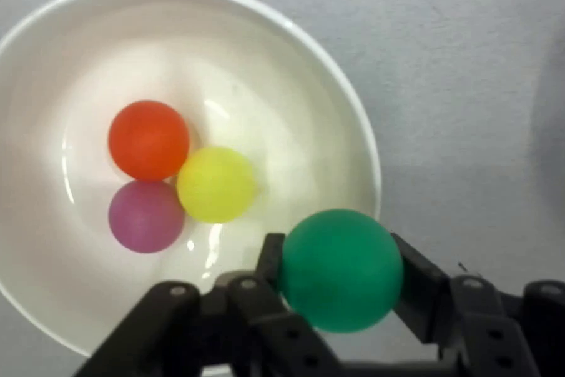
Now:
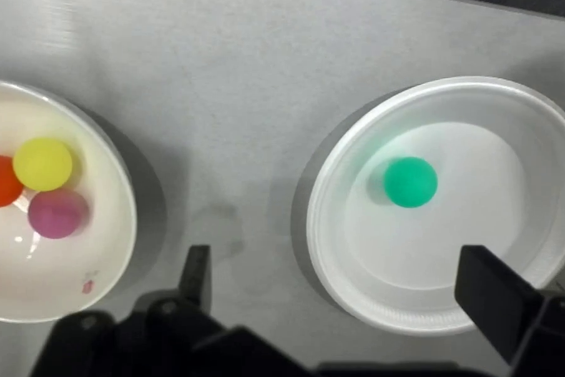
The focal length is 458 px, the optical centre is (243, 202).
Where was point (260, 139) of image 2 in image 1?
[516, 30]
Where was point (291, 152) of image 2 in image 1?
out of view
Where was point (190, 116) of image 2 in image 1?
[401, 16]
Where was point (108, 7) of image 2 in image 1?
out of view
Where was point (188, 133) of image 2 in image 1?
[399, 45]
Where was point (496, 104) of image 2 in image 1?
out of view
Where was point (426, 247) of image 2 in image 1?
out of view
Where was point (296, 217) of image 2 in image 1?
out of view
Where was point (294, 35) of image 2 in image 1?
out of view
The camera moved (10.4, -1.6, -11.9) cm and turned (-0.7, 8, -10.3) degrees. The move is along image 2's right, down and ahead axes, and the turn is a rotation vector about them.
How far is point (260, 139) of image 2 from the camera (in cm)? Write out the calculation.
Same point in image 1: (516, 30)
Lens distortion: small
With the camera's turn undone = (516, 30) rotated by (0.7, -8, 10.3) degrees = (461, 79)
Parallax in x = 461 − 260 = 201 px
Pixels from centre = 461 − 243 = 218 px
Depth = (focal length × move right − pixels from centre × move ahead) / parallax = (458 × 10.4 − 218 × (-11.9)) / 201 = (4763.2 − (-2594.2)) / 201 = 7357.4 / 201 = 36.6 cm
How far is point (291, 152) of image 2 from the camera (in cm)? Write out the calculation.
Same point in image 1: out of view, so can't triangulate
Depth ≈ 37.1 cm
